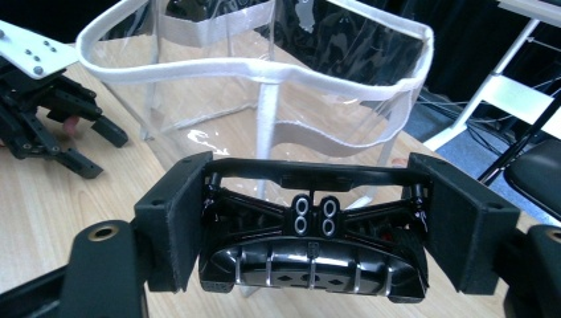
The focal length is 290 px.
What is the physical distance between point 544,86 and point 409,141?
63.03 inches

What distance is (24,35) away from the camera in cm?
25.4

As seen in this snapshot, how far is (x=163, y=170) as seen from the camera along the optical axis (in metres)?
0.35

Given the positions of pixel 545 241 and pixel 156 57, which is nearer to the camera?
pixel 545 241

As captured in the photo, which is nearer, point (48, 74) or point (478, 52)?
point (48, 74)

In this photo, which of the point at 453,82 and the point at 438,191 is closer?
the point at 438,191

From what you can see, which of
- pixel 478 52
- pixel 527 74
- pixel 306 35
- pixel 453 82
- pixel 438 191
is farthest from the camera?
pixel 453 82

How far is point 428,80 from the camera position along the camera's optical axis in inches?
80.67

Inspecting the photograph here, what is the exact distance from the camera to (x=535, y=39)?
139.9 cm

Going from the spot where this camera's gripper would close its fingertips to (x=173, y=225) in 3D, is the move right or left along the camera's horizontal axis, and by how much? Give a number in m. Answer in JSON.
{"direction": "left", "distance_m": 0.034}

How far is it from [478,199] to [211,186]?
0.245 feet

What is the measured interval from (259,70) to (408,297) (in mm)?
114

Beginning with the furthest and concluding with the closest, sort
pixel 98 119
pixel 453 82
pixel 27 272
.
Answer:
pixel 453 82 > pixel 98 119 > pixel 27 272

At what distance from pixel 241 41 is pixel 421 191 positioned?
12.77 inches

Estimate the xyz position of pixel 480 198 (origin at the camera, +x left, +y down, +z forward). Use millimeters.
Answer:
(-51, 10, 72)

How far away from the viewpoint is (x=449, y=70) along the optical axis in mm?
1908

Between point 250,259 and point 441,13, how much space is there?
7.072 feet

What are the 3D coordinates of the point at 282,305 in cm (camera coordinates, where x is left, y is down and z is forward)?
(-0.2, 13.3, 26.0)

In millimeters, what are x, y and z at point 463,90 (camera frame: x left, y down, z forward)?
(-1224, -453, 1904)

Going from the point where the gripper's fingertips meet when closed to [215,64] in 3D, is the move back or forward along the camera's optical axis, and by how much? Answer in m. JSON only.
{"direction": "forward", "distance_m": 0.038}

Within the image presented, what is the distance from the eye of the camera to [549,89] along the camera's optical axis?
151.2 cm

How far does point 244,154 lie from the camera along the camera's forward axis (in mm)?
395

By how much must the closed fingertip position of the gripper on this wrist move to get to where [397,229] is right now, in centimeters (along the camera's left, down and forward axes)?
(-2.9, 1.6, -2.1)

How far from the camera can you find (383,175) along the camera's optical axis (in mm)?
90

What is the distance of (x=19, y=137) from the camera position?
266mm

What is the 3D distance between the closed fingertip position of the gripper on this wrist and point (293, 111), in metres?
0.39
